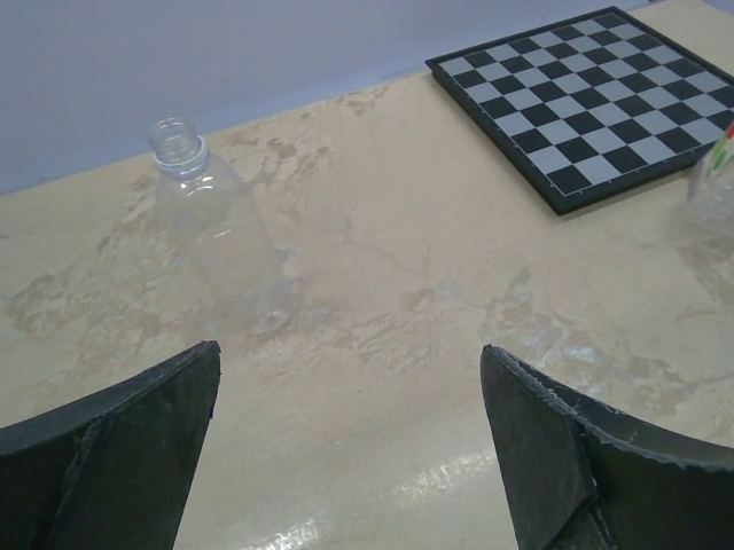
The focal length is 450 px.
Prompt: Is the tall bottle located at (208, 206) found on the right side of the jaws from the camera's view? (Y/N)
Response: N

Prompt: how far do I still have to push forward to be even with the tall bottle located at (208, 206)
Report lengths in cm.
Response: That'd be 14.9 cm.

